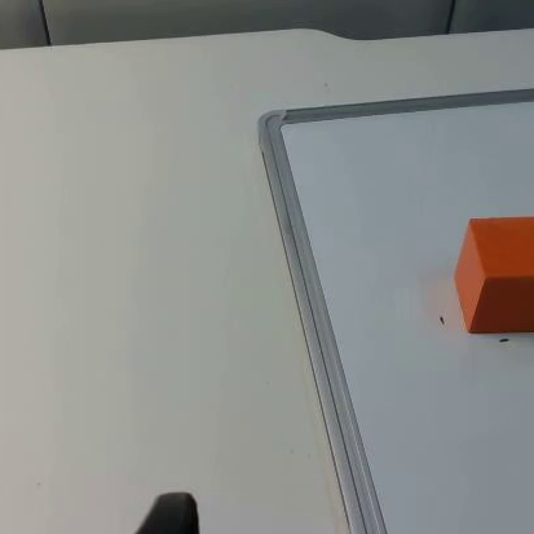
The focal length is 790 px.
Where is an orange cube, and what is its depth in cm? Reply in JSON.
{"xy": [512, 276], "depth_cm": 43.9}
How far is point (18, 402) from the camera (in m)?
0.461
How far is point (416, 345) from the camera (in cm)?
47.7
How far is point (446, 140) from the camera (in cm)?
61.0
